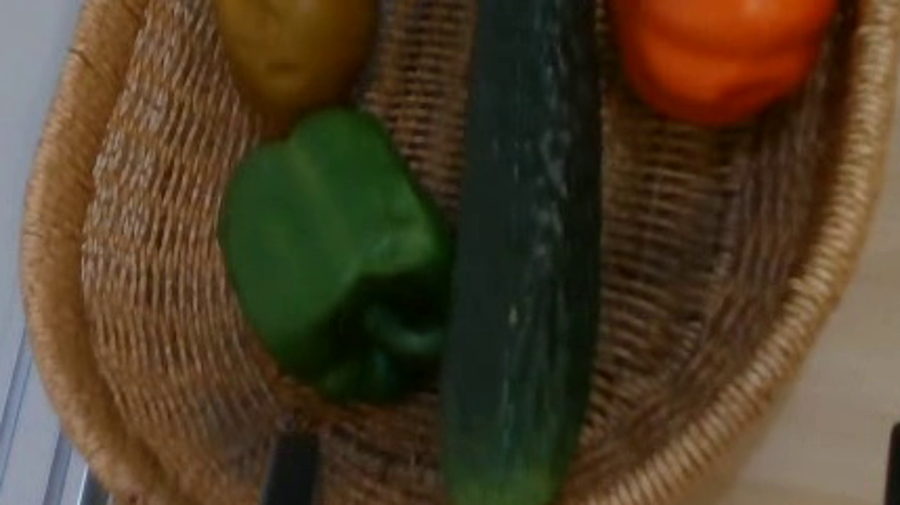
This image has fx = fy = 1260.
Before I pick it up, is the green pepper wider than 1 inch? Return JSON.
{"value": true}
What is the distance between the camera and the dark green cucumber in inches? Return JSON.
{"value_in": 13.2}
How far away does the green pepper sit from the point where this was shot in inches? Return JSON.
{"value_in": 14.4}
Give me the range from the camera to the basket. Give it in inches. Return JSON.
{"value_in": 15.1}
